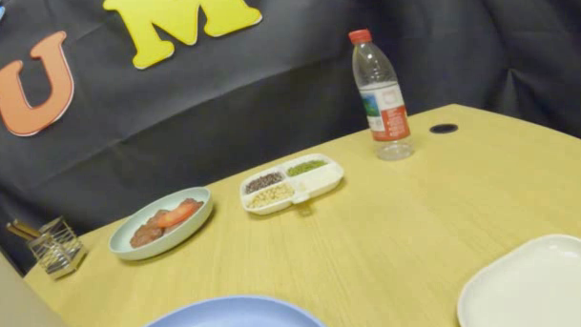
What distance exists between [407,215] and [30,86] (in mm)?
1002

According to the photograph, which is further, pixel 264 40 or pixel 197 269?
pixel 264 40

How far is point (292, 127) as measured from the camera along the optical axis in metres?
0.79

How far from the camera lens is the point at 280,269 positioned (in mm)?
287

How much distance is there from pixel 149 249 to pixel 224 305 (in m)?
0.22

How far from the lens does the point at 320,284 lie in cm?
24.6

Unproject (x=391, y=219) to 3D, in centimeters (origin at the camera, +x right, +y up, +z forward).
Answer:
(11.3, -6.7, 32.3)

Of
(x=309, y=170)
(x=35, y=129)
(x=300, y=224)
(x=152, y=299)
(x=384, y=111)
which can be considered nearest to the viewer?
(x=152, y=299)

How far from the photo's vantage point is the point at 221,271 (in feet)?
1.02

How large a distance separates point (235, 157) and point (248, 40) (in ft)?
1.17

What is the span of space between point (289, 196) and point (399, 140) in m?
0.20

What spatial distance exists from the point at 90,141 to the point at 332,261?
29.23 inches

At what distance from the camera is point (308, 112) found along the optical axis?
0.79 m

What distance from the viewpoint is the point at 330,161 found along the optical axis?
0.52 m

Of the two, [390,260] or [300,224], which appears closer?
[390,260]

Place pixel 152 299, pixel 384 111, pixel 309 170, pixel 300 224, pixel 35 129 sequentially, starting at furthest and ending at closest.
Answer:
pixel 35 129 → pixel 309 170 → pixel 384 111 → pixel 300 224 → pixel 152 299

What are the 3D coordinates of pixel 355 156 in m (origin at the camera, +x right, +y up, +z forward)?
(0.119, 0.017, 0.561)

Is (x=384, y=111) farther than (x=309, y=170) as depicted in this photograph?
No

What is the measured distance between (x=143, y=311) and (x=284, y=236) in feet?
0.63

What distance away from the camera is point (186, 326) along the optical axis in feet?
0.67

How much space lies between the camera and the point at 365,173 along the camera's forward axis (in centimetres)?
47.0

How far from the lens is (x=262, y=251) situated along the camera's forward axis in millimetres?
332

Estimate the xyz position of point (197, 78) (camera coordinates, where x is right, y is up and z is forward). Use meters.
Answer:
(-0.223, 0.255, 0.728)
